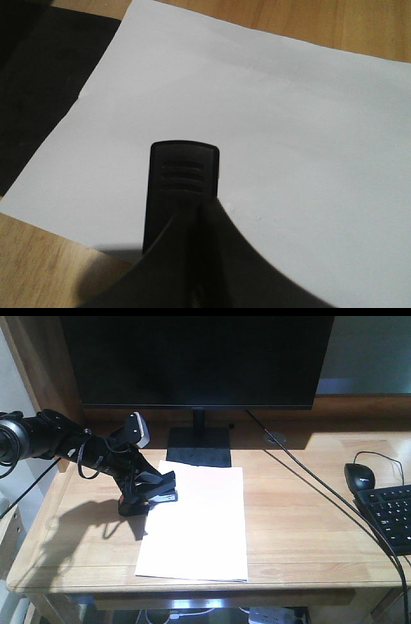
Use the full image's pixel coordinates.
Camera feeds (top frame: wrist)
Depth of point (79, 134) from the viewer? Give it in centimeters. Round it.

25

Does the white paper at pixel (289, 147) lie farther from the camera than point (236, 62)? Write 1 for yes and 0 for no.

0

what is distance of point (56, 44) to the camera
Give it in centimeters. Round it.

28

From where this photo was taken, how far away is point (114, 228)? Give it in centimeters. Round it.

22

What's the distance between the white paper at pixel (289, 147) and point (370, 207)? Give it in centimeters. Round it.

7

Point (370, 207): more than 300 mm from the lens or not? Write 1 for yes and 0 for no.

0

